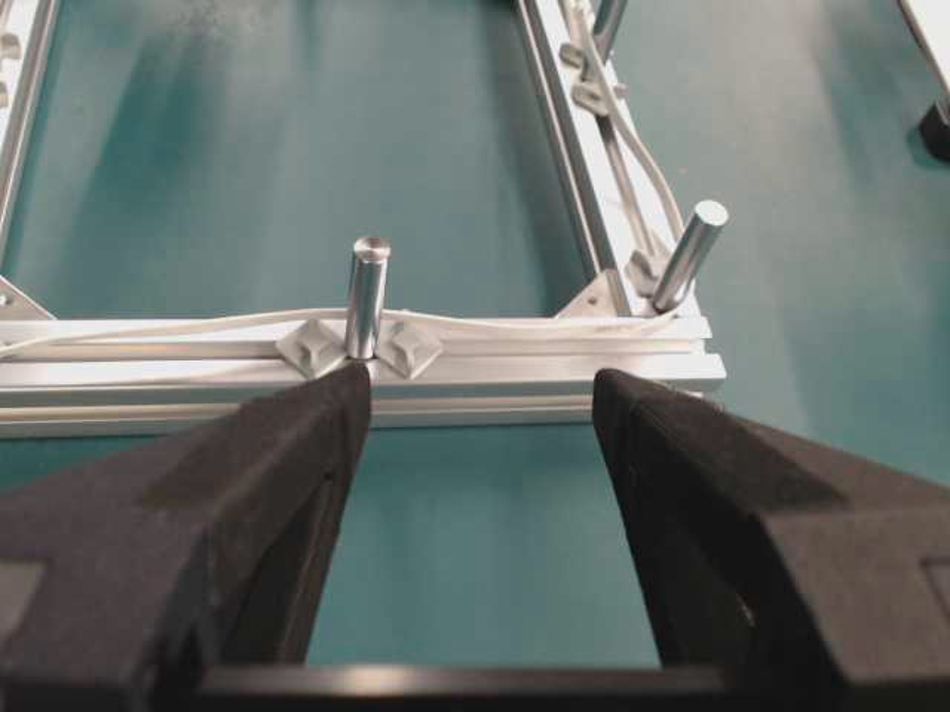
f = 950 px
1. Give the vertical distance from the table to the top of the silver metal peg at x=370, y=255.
~3.3 inches.
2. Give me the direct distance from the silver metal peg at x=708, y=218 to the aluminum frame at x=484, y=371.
~3.8 inches.
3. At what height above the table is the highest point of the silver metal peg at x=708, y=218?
~3.4 inches.
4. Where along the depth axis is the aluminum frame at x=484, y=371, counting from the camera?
~13.6 inches.
